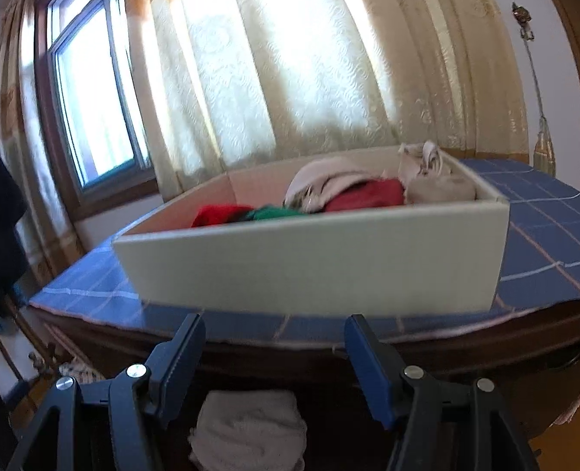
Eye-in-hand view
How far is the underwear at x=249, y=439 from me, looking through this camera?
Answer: 20.4 cm
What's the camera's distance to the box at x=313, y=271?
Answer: 18.1 cm
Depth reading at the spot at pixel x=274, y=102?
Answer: 62.0 cm
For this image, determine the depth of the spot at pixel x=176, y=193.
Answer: 82.4 cm
